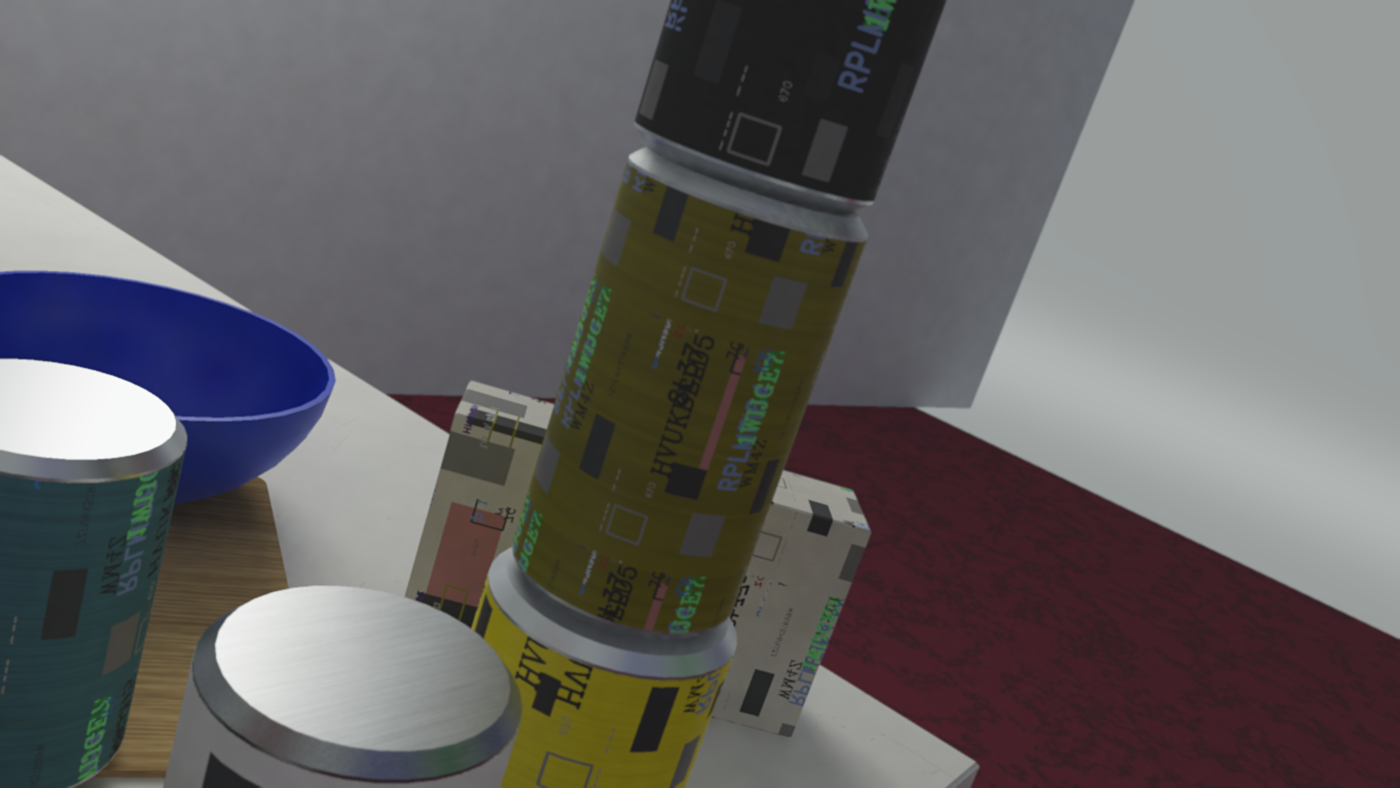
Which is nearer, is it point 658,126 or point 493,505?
point 658,126

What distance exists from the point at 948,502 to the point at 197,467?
3.657m

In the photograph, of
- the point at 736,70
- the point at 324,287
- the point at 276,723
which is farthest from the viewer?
the point at 324,287

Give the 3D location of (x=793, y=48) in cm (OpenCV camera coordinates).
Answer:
(2.2, -8.0, 28.6)

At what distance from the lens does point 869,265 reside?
14.680ft

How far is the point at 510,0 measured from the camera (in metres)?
3.081

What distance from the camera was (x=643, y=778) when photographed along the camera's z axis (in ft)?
1.108

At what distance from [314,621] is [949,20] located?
4227 millimetres

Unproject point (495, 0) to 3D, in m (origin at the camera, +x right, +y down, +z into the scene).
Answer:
(-0.502, -0.966, 3.054)

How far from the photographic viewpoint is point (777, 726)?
52.5 cm

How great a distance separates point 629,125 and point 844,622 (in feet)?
4.975

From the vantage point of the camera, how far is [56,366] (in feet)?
1.220

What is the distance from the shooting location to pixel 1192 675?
10.686 ft

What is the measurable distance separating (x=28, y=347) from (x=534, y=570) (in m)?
0.367

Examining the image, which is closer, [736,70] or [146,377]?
[736,70]

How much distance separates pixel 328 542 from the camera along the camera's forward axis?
22.07 inches

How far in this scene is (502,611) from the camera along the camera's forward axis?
333 mm
